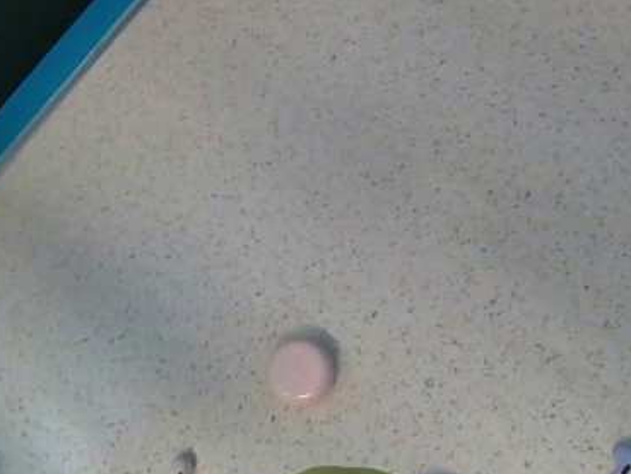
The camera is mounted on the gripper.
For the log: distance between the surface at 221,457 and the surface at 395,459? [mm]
129 millimetres
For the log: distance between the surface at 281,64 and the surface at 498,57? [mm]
189 millimetres
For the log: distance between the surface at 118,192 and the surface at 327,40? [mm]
230 millimetres
